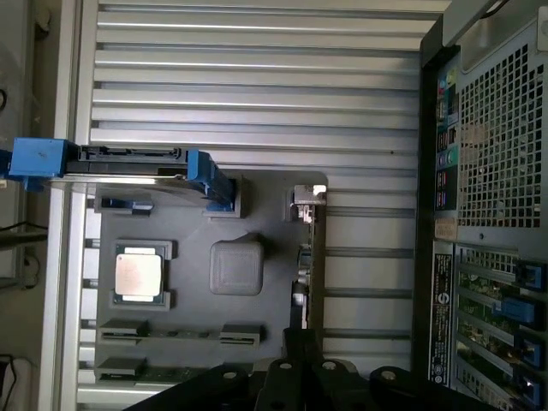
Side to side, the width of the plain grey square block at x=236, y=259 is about 2.8 centimetres.
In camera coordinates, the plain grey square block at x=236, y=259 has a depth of 18.1 centimetres.
